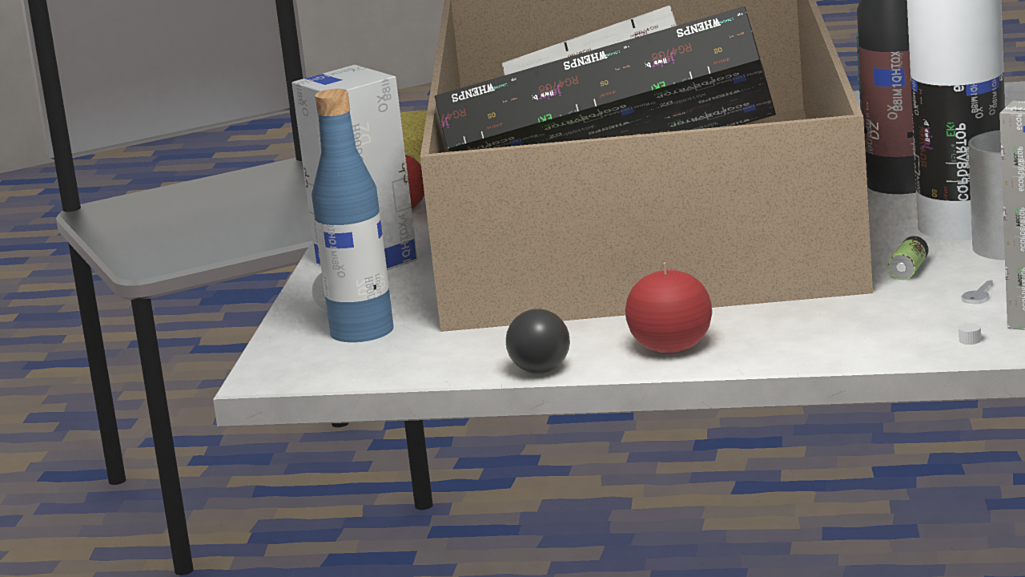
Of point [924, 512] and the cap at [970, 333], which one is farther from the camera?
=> Point [924, 512]
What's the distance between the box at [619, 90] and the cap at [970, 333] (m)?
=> 0.41 m
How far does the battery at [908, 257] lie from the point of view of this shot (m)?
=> 2.36 m
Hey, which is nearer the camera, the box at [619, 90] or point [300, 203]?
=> The box at [619, 90]
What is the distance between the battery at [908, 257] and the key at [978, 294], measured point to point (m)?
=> 0.08 m
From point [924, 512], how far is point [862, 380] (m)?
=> 1.56 m
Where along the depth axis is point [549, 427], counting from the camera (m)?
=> 4.11 m
